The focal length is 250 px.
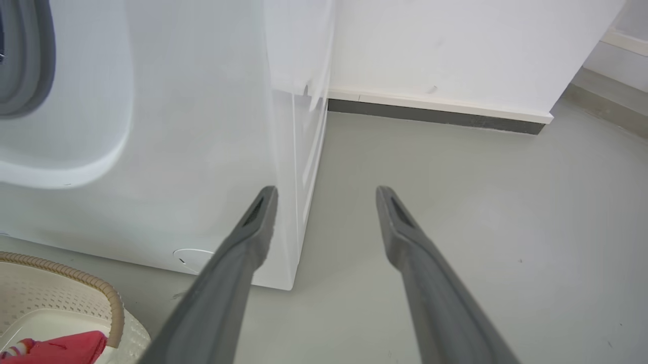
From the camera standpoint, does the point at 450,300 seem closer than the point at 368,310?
Yes

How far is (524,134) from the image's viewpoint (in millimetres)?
768

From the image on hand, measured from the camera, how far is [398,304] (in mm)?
419

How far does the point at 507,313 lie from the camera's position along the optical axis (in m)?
0.410

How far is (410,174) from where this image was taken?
0.637 meters

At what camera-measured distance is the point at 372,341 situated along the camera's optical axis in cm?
37.9

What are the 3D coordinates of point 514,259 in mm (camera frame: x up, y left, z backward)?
(-159, -380, -482)

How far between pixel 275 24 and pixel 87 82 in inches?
6.12

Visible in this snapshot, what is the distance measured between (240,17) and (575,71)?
2.895ft

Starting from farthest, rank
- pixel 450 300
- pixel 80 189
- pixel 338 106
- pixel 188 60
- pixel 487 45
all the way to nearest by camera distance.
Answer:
pixel 338 106 → pixel 487 45 → pixel 80 189 → pixel 188 60 → pixel 450 300

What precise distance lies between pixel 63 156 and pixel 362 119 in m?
0.701

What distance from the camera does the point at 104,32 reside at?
0.491 feet

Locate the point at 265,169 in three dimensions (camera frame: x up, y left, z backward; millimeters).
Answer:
(8, 45, -196)

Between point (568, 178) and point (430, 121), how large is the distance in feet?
1.294

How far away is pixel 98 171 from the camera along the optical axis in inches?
9.26

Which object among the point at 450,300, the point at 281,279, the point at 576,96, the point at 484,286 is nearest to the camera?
the point at 450,300

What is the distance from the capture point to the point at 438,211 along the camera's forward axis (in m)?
0.559

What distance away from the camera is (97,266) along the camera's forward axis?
1.404 feet

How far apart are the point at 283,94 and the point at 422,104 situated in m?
0.668

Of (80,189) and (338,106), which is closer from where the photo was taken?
(80,189)

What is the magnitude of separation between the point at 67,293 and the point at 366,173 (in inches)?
23.10

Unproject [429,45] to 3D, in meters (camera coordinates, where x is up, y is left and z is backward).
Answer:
(0.346, -0.276, -0.635)
